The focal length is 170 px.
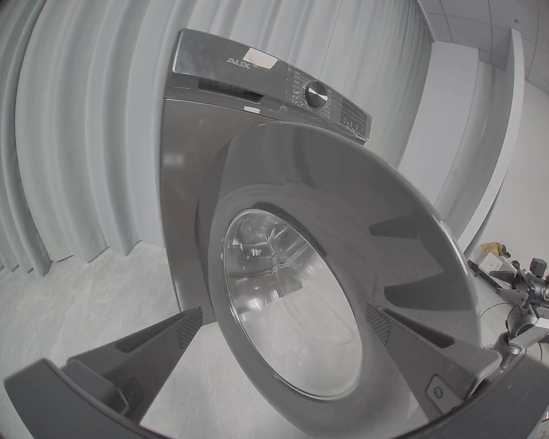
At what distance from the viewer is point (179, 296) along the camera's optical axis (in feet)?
1.44

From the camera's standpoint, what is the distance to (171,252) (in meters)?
0.36

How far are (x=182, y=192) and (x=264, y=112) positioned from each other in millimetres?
223

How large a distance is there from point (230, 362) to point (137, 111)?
101.3 cm

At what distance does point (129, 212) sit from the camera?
2.329ft

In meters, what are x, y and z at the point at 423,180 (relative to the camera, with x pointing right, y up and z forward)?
(2.034, 0.544, 1.892)

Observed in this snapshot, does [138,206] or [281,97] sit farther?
[138,206]

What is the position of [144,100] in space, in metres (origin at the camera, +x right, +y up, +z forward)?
(-0.517, 0.473, 0.510)

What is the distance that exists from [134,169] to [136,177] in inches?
1.38

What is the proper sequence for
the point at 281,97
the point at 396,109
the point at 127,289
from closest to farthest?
1. the point at 281,97
2. the point at 127,289
3. the point at 396,109

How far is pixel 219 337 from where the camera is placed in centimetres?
56.0

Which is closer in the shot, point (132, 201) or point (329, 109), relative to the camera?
point (329, 109)

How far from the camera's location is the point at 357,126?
0.46 m

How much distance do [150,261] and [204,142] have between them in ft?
2.59

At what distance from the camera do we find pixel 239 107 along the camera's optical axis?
0.28 meters

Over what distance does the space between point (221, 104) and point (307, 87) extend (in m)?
0.19

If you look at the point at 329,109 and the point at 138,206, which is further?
the point at 138,206

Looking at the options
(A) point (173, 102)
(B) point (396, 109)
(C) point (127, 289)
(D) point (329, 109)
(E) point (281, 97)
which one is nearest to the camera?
(A) point (173, 102)

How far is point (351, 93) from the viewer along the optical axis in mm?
1050

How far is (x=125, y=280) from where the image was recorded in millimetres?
634

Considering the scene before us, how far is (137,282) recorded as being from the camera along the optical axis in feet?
2.14

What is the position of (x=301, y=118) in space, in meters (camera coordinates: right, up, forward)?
(0.059, 0.227, 0.357)

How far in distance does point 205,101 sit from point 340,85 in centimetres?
113.7
